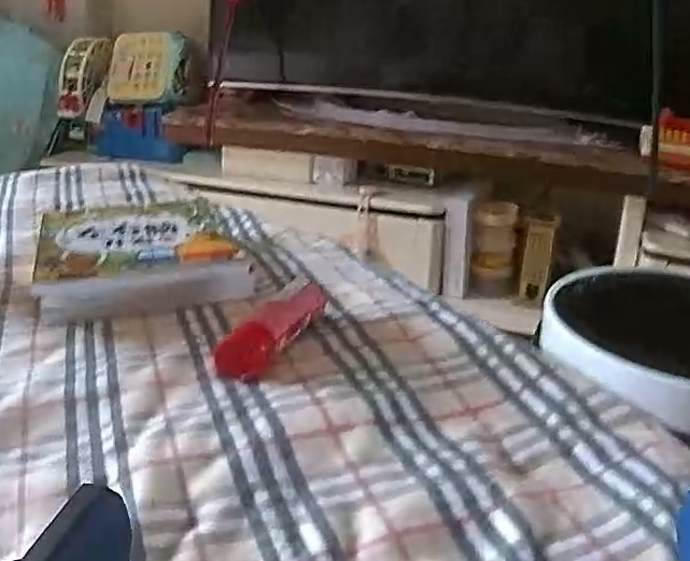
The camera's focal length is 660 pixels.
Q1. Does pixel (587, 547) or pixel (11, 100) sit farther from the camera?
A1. pixel (11, 100)

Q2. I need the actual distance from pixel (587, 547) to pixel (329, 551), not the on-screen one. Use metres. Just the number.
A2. 0.103

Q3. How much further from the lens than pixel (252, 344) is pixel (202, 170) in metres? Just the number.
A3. 1.113

